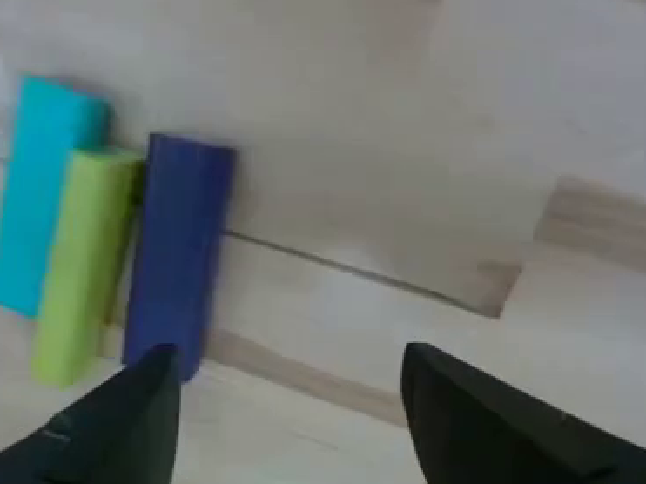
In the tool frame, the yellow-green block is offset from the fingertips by 5.7 centimetres to the left, 1.1 centimetres up and 6.3 centimetres forward.
